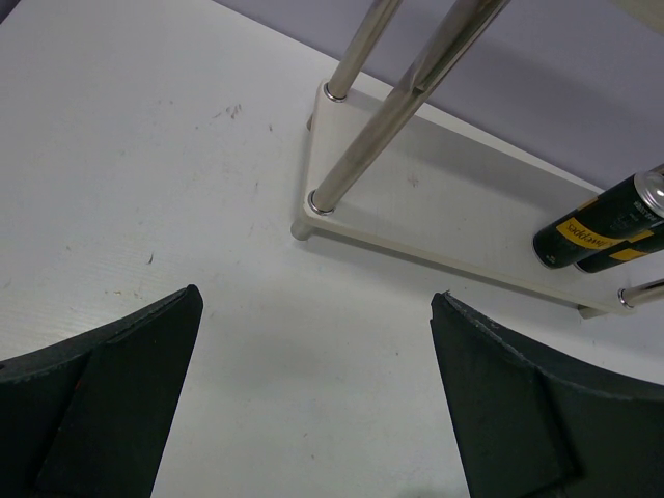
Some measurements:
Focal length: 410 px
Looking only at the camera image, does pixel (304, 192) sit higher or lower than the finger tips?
higher

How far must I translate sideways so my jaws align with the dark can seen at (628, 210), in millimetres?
right 310mm

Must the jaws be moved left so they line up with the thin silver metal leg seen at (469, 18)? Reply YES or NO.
NO

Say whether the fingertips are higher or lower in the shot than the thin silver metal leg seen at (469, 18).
lower

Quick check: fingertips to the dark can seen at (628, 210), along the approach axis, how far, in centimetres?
22cm

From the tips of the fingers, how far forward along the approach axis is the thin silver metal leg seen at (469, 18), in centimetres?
16cm

